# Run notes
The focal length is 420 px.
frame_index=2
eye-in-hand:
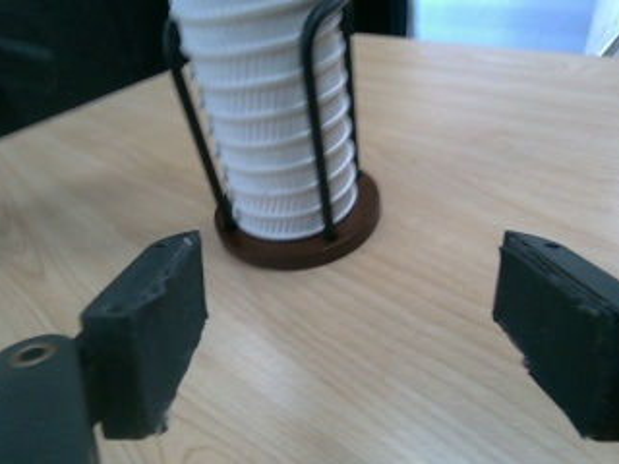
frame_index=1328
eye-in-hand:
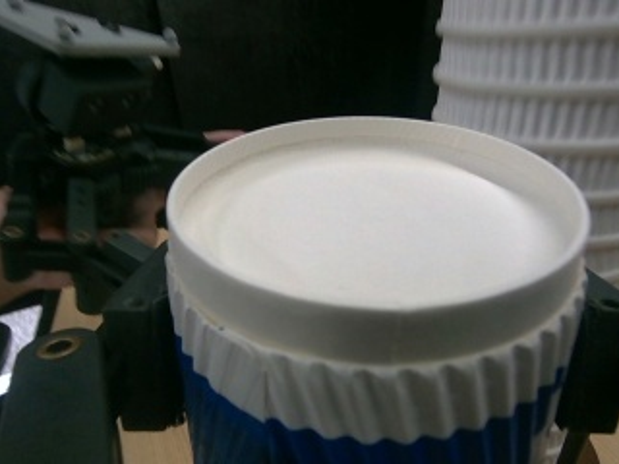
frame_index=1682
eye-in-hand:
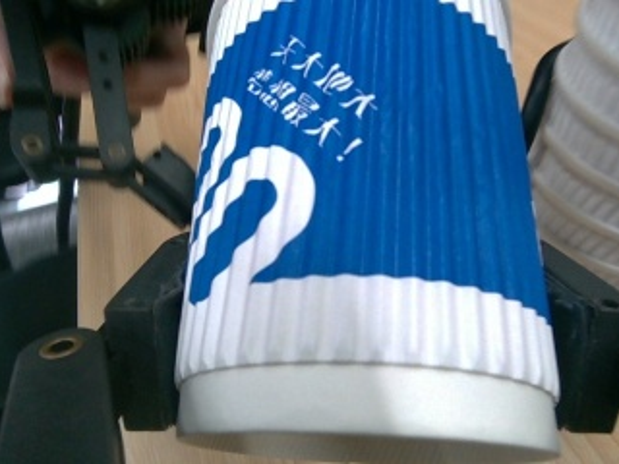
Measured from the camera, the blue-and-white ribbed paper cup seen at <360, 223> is 59 millimeters away.
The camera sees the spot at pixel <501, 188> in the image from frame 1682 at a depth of 65 millimeters.
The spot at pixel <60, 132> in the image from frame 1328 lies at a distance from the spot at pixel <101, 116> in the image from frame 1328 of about 22 millimeters.
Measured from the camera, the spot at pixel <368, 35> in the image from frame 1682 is 69 millimeters away.
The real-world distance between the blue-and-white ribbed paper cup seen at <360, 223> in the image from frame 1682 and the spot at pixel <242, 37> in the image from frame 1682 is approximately 43 millimeters.
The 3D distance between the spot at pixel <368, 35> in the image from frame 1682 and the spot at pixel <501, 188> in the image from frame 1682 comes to 33 millimeters.
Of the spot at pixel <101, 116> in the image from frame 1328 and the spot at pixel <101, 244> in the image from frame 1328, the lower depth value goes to the spot at pixel <101, 244> in the image from frame 1328.
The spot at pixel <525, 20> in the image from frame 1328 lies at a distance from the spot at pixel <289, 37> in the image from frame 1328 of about 1210 millimeters.
